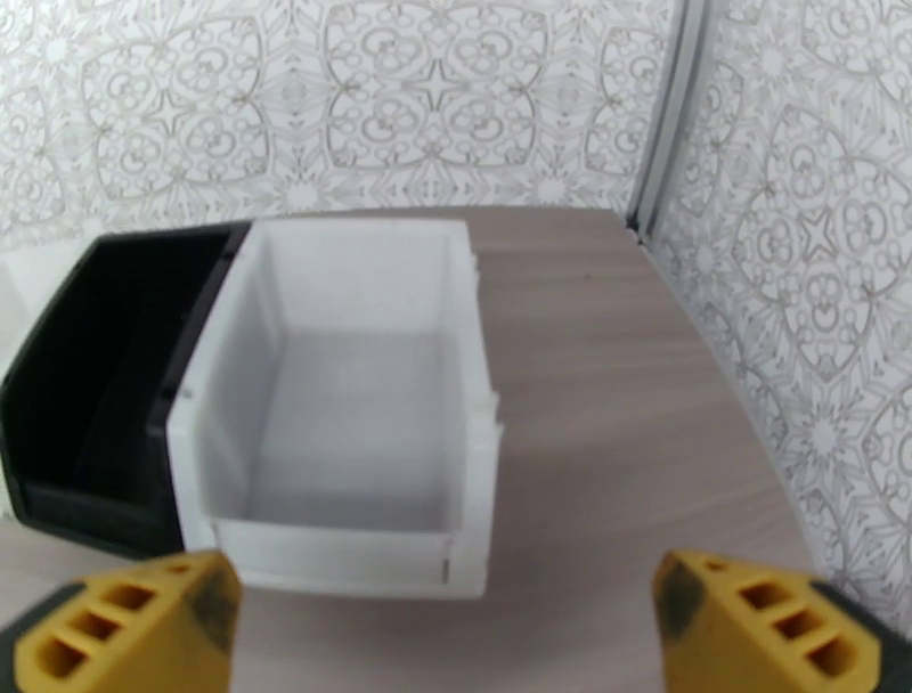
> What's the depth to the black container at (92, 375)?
roughly 22.9 cm
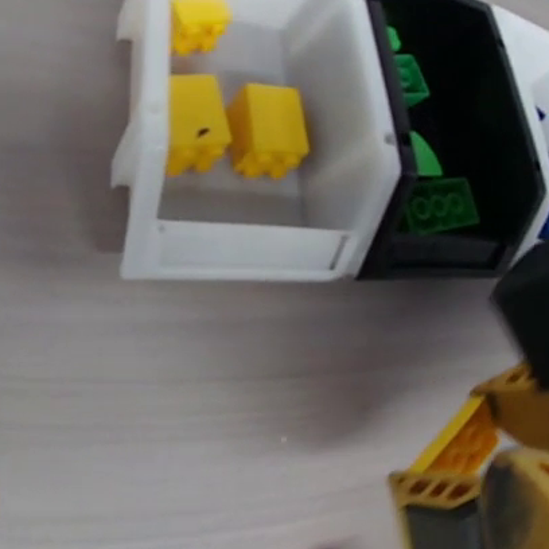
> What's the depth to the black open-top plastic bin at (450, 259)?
roughly 30.6 cm
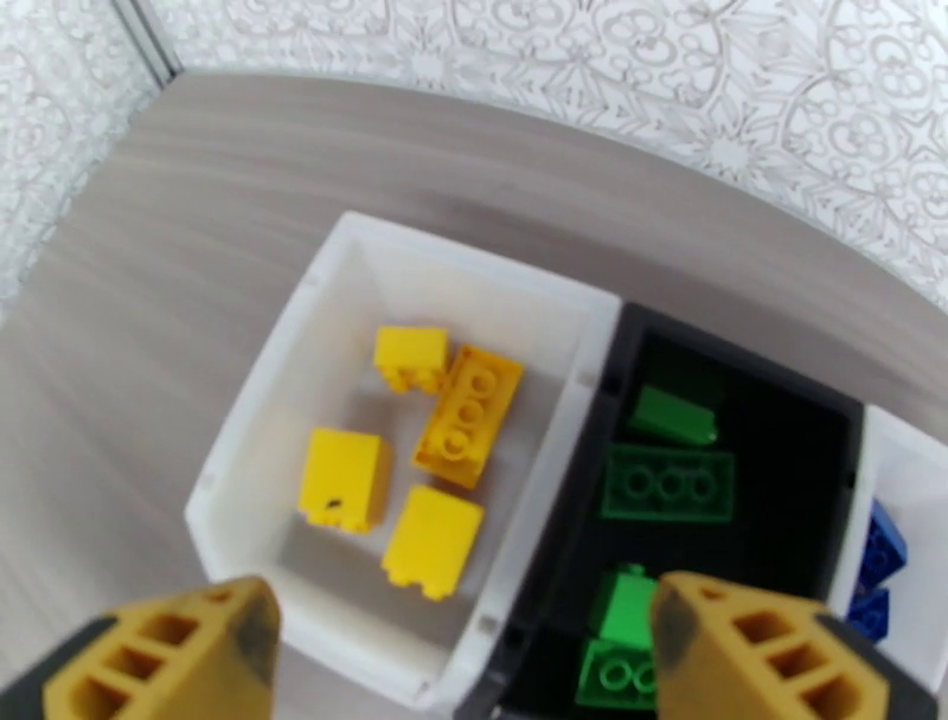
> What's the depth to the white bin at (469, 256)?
roughly 19.1 cm
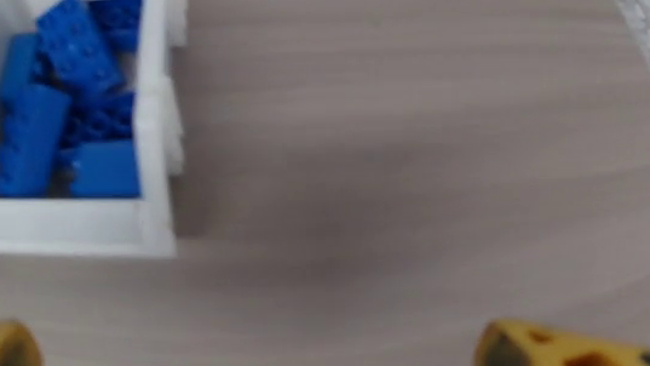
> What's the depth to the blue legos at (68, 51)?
roughly 27.6 cm
